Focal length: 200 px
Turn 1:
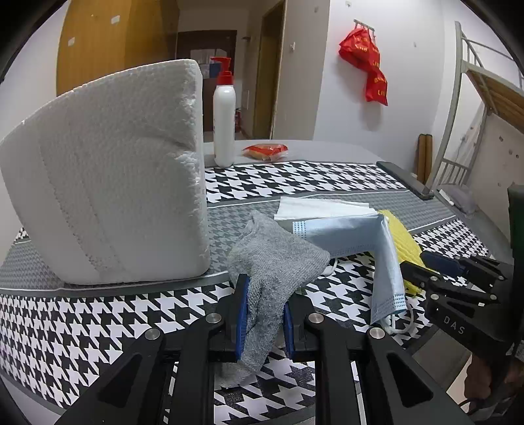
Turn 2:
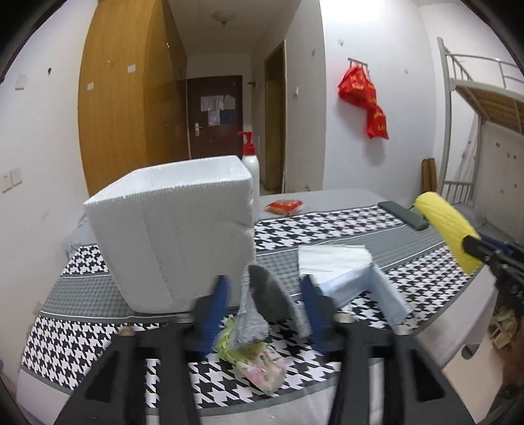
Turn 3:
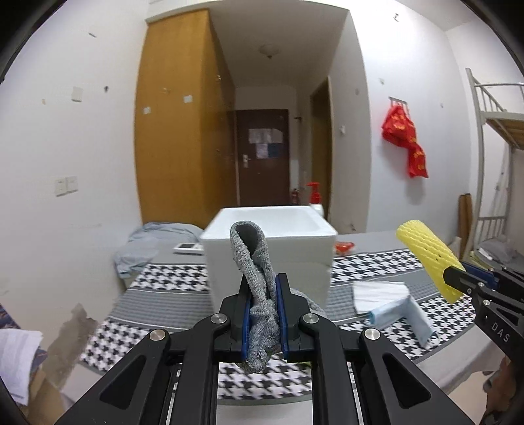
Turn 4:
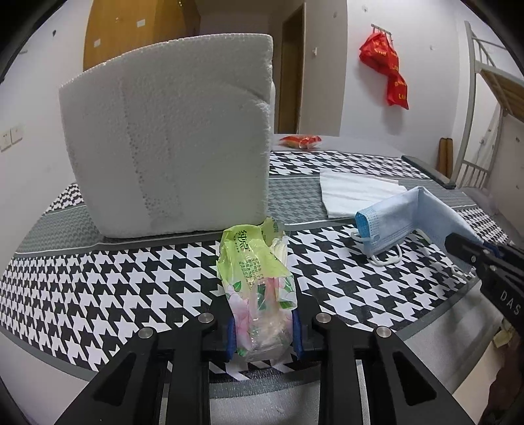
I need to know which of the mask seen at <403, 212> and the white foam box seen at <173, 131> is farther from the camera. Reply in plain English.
Of the mask seen at <403, 212> and the white foam box seen at <173, 131>, the one with the larger depth is the mask.
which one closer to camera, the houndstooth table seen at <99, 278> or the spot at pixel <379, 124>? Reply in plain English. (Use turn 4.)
Of the houndstooth table seen at <99, 278> and the spot at pixel <379, 124>, the shallower in depth is the houndstooth table seen at <99, 278>.
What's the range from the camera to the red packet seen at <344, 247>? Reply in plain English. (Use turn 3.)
The red packet seen at <344, 247> sits 525 mm from the camera.
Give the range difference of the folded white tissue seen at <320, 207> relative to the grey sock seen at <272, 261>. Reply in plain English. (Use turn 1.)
The depth of the folded white tissue seen at <320, 207> exceeds that of the grey sock seen at <272, 261> by 105 mm.
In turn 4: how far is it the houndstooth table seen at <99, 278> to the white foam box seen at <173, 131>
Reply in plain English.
The actual distance between the houndstooth table seen at <99, 278> and the white foam box seen at <173, 131> is close to 125 mm.
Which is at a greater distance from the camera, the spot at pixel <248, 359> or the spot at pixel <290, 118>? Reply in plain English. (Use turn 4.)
Given the spot at pixel <248, 359> and the spot at pixel <290, 118>, the farther one from the lens is the spot at pixel <290, 118>.
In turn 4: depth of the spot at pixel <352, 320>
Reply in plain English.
The depth of the spot at pixel <352, 320> is 103 mm.
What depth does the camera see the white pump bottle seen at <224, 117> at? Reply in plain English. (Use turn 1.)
The white pump bottle seen at <224, 117> has a depth from the camera of 284 mm.
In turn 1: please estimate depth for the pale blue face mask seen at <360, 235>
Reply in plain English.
The distance between the lens and the pale blue face mask seen at <360, 235> is 165 mm.
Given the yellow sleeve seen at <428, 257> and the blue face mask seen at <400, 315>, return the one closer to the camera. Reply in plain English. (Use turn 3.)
Depth-wise, of the yellow sleeve seen at <428, 257> and the blue face mask seen at <400, 315>, the nearer is the yellow sleeve.
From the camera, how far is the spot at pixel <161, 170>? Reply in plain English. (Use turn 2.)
The scene depth at the spot at pixel <161, 170> is 285 mm.
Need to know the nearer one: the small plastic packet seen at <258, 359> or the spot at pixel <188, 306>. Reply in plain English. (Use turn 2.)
Out of the small plastic packet seen at <258, 359> and the spot at pixel <188, 306>, closest to the camera is the small plastic packet seen at <258, 359>.
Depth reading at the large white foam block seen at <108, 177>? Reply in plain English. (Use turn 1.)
Seen from the camera, the large white foam block seen at <108, 177> lies at a depth of 87 mm.
